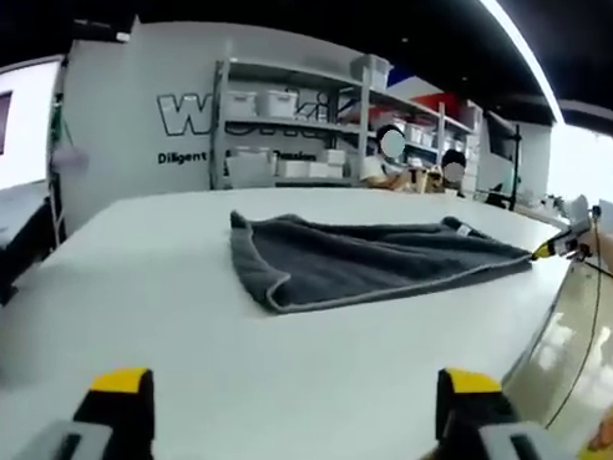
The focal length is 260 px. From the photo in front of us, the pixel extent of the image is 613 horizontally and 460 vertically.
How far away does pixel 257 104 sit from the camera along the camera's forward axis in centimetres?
234.5

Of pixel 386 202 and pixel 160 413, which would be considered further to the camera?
pixel 386 202

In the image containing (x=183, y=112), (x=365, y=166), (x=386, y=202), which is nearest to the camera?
(x=386, y=202)

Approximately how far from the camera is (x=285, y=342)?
8.90 inches

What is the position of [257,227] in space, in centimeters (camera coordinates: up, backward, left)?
(0.5, -49.1, 9.3)

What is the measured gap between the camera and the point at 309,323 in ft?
0.841

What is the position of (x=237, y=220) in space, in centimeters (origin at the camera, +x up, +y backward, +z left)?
(2.1, -51.8, 14.0)

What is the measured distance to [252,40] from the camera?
2516 millimetres

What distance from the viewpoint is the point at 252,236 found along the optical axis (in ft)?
1.498

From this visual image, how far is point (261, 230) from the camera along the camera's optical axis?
485 millimetres

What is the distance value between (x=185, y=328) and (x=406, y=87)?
4.846m

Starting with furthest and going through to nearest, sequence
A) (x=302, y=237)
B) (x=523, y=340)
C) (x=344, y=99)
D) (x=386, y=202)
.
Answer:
1. (x=344, y=99)
2. (x=386, y=202)
3. (x=302, y=237)
4. (x=523, y=340)

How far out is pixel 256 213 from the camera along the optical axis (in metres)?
0.730

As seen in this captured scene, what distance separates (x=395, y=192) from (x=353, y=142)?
7.101ft

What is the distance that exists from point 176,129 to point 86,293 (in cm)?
265.3

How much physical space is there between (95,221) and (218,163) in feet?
5.572

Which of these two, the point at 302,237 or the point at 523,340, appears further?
the point at 302,237

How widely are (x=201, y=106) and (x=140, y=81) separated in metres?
0.781

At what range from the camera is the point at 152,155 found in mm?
2322

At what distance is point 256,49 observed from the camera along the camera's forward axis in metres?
2.575

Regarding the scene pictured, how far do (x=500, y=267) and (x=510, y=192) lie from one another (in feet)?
6.930

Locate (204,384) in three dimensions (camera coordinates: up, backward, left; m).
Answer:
(-0.116, -0.164, 0.079)

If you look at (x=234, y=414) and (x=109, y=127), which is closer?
(x=234, y=414)
